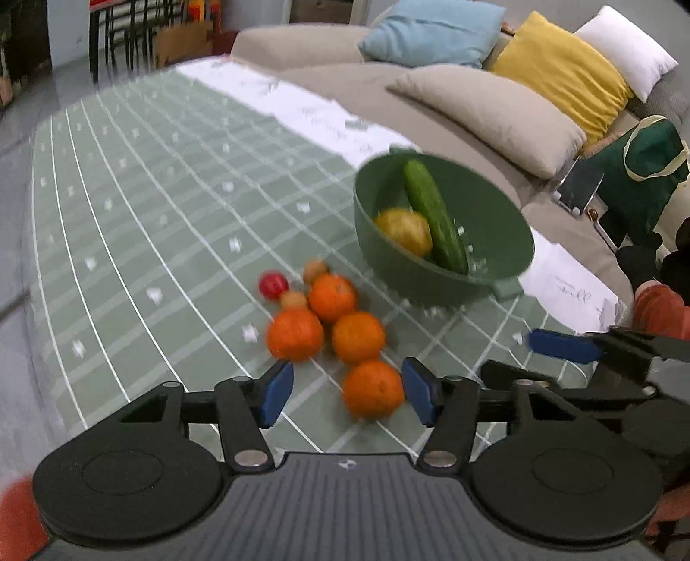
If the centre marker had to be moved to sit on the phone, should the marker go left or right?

Right.

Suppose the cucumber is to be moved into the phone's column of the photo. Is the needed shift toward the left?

No.

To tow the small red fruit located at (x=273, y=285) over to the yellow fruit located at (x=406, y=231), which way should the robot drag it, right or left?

Right.

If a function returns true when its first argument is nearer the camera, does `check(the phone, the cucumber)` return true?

No.

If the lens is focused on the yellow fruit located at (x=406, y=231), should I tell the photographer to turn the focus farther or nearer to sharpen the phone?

Farther.

